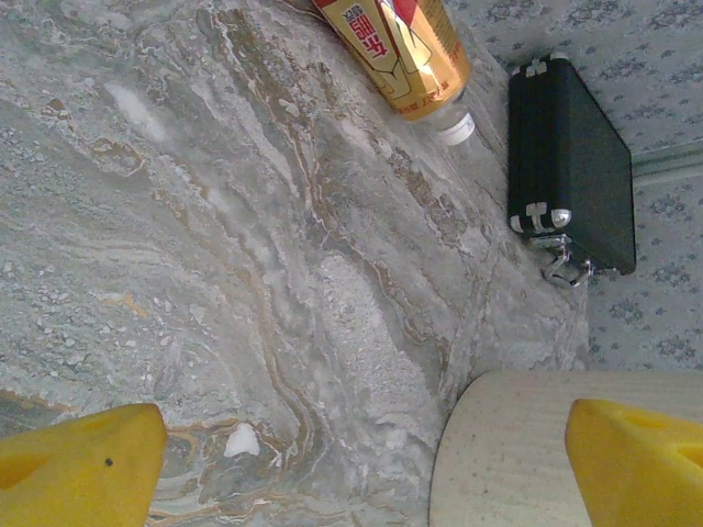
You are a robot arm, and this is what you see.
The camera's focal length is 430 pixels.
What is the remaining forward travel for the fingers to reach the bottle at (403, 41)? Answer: 0.251 metres from the fingertips.
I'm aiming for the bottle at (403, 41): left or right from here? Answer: The bottle at (403, 41)? right.
